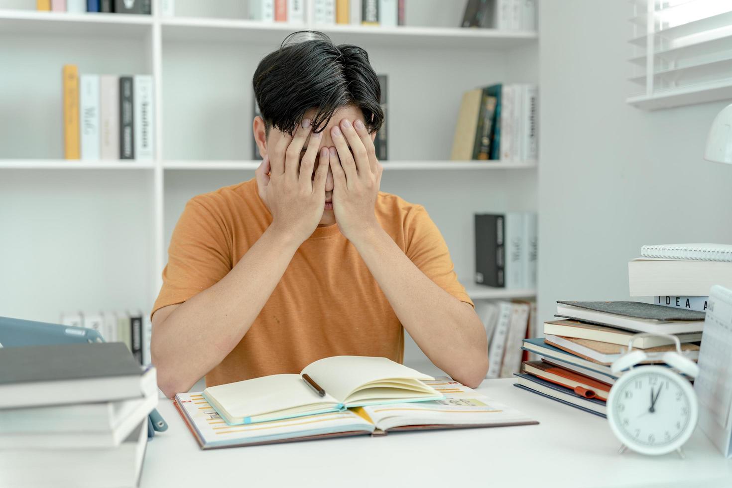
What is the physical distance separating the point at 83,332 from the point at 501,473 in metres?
0.48

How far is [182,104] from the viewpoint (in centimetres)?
227

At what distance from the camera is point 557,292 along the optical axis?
220 cm

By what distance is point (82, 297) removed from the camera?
224 centimetres

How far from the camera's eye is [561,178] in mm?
2154

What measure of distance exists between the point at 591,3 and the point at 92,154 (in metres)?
1.42

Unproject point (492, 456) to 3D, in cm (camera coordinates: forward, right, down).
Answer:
(76, 13, 22)

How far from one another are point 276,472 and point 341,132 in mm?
674

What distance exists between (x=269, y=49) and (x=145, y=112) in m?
0.48

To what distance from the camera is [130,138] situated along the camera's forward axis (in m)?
2.03

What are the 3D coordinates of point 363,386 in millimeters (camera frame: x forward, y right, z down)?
(881, -3, 171)

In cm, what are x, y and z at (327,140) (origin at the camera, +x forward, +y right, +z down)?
(125, -7, -18)

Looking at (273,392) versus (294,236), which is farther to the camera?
(294,236)

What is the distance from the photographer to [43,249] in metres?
2.20

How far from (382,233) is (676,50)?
790mm

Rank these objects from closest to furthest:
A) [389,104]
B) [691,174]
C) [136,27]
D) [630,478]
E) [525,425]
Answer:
[630,478], [525,425], [691,174], [136,27], [389,104]

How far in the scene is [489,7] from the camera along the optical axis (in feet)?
7.83

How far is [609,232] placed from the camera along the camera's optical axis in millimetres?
1916

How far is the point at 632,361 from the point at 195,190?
1.75 m

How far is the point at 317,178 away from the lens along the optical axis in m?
1.28

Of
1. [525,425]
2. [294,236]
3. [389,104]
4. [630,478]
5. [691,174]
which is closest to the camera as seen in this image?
[630,478]

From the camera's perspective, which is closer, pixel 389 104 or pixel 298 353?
pixel 298 353
